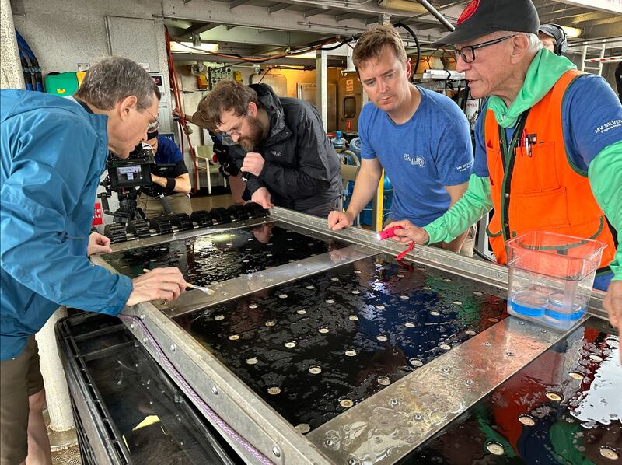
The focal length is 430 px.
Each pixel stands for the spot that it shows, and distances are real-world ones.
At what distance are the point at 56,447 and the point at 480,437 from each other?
224 cm

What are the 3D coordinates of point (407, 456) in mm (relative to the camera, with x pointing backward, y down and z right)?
(-673, 351, 151)

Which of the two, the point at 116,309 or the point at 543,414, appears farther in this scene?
the point at 116,309

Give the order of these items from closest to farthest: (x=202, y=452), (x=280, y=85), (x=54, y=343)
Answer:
(x=202, y=452), (x=54, y=343), (x=280, y=85)

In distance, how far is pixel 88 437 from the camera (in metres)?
1.08

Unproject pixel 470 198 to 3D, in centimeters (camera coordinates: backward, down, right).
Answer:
(-167, -13, 62)

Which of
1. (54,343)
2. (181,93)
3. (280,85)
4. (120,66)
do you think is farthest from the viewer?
(280,85)

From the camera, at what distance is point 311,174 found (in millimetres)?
2334

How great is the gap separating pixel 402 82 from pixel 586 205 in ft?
3.06

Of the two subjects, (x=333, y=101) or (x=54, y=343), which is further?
(x=333, y=101)

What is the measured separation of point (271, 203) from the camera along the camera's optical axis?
7.75ft

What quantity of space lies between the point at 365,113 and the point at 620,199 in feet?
4.59

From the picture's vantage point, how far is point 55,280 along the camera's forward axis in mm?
1002

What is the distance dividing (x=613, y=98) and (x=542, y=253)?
459 millimetres

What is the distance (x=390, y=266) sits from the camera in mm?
1466

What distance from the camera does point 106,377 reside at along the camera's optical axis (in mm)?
1155

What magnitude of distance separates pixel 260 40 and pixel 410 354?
224 inches

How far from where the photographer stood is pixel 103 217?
391cm

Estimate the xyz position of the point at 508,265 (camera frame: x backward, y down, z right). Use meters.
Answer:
(-1.14, 0.09, 0.53)

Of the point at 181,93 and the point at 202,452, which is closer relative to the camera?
the point at 202,452

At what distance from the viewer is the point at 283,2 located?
13.0 feet

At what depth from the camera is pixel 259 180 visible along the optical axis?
244cm

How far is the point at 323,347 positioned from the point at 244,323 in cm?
24
